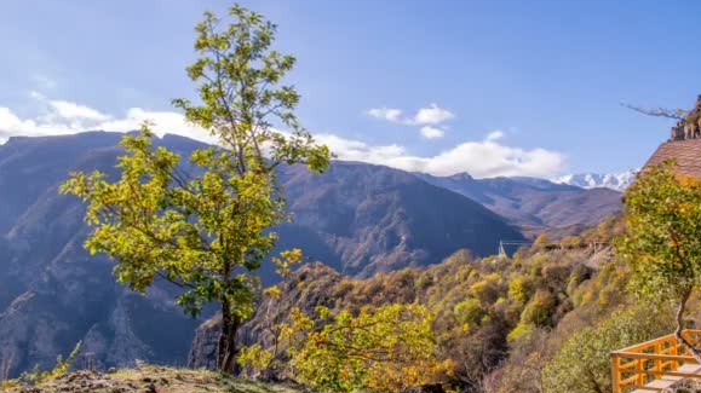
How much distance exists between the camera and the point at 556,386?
772 inches

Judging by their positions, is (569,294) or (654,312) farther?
(569,294)

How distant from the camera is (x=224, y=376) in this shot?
1072cm

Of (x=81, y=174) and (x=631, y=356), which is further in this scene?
(x=631, y=356)

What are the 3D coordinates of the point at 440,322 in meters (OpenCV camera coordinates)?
(8.39, 11.81, 51.20)

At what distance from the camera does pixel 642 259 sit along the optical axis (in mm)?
10333

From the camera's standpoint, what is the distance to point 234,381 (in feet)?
34.2

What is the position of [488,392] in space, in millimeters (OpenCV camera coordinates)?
(4033, 5737, 15965)

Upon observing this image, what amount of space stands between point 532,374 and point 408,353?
57.4ft

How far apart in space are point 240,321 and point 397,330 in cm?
350

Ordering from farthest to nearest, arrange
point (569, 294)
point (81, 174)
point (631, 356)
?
point (569, 294), point (631, 356), point (81, 174)

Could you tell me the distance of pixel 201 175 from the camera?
10844 mm

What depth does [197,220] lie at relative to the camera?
10.4 m

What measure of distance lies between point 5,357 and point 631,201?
12.3 m

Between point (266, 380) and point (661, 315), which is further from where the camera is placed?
point (661, 315)

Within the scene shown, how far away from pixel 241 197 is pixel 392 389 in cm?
1037

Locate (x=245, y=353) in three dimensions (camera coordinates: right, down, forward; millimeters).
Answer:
(-2591, 3867, 13379)

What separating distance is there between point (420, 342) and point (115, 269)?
257 inches

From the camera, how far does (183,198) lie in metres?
10.0

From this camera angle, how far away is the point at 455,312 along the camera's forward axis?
4961cm

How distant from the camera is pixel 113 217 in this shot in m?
9.88

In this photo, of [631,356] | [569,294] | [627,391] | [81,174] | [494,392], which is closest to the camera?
[81,174]

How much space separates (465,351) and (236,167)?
1372 inches
